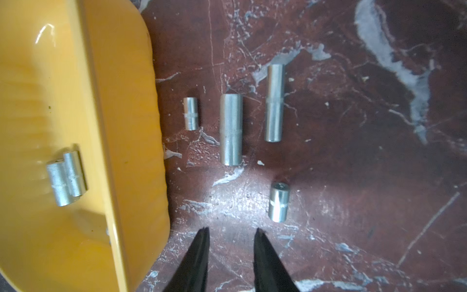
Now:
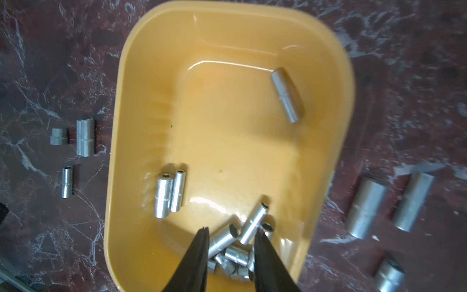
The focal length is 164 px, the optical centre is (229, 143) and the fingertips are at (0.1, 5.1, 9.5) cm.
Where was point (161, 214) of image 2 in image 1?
[65, 202]
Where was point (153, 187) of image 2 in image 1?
[47, 176]
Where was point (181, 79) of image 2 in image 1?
[37, 52]
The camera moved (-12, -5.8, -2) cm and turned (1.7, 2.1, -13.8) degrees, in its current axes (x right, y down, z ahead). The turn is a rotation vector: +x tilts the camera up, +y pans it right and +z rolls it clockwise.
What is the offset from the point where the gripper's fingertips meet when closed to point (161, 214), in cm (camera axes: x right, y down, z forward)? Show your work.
Same point in image 1: (65, 202)
Lens distortion: small
With the camera's turn undone = (65, 202) rotated by (-1.7, -2.1, 13.8) degrees = (41, 166)
Disparity in x = 41 - 161 = -120 px
Pixels from centre = 41 - 229 = -188 px
Depth = (focal length * move right - pixels from centre * move ahead) / disparity = (164 * (-12) - (-188) * (-2)) / (-120) = (-1968 - 376) / (-120) = -2344 / (-120) = 19.5 cm
Right of the camera: about -8.1 cm
Down from the camera: about 7.9 cm
From the fingertips = (right, down, depth) - fingertips = (-8.1, 7.9, 19.5) - (0.1, 5.1, 9.5) = (-8.2, 2.8, 10.0) cm
If I closed now, would that point be between the fingertips? no
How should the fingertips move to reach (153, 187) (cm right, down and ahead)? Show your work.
Same point in image 1: (47, 176)
Lens distortion: small
With the camera's turn undone = (47, 176) rotated by (-1.7, -2.1, 13.8) degrees = (29, 135)
Disparity in x = 29 - 153 = -124 px
Pixels from centre = 29 - 229 = -200 px
Depth = (focal length * move right - pixels from centre * move ahead) / disparity = (164 * (-12) - (-200) * (-2)) / (-124) = (-1968 - 400) / (-124) = -2368 / (-124) = 19.1 cm
Right of the camera: about -8.9 cm
Down from the camera: about 4.7 cm
From the fingertips = (right, down, depth) - fingertips = (-8.9, 4.7, 19.1) - (0.1, 5.1, 9.5) = (-9.0, -0.4, 9.6) cm
If I closed now, would that point be between the fingertips? no
